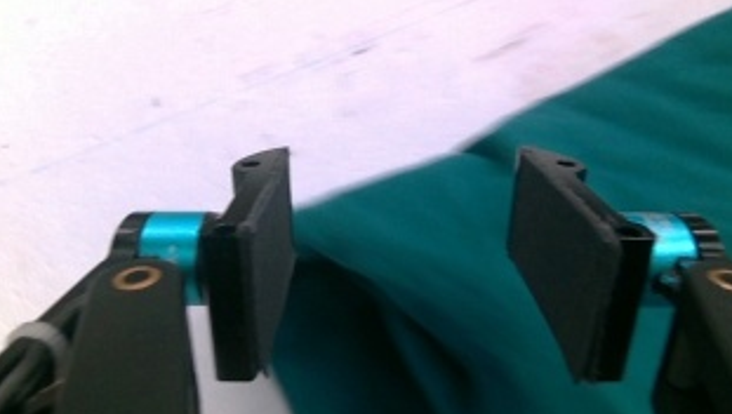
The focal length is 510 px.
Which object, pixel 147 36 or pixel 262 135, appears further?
pixel 147 36

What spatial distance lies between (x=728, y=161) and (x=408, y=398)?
6.49 inches

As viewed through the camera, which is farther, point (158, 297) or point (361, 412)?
point (361, 412)

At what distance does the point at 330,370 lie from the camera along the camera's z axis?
0.15 meters

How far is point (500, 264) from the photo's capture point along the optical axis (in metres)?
0.18

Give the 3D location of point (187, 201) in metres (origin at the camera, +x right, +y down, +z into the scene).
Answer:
(-0.067, -0.002, 0.191)

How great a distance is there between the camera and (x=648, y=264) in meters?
0.08

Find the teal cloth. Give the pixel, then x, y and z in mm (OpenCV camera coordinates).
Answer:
[683, 137], at (133, -29, 213)

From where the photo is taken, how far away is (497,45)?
0.820 ft

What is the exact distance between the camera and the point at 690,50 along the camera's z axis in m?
0.24

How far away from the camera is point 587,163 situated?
0.667 feet

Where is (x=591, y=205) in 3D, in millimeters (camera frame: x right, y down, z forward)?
(38, 0, 86)

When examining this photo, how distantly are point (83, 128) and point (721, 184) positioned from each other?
10.16 inches

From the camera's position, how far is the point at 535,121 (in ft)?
0.71

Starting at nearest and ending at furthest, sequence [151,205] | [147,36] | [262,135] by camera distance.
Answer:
[151,205], [262,135], [147,36]

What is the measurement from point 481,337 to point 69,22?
0.24m

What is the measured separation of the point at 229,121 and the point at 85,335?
165 millimetres

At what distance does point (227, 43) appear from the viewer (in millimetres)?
243
